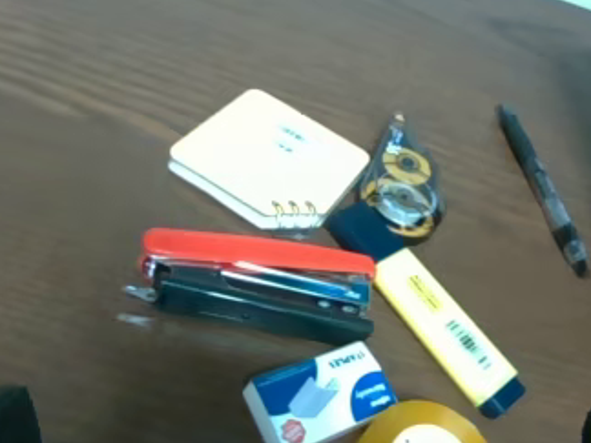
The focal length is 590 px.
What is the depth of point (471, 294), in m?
0.30
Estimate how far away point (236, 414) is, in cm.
22.5
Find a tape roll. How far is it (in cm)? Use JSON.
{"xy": [420, 427], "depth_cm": 22.3}
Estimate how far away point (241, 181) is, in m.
0.29
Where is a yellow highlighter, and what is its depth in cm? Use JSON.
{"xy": [453, 338], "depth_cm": 25.8}
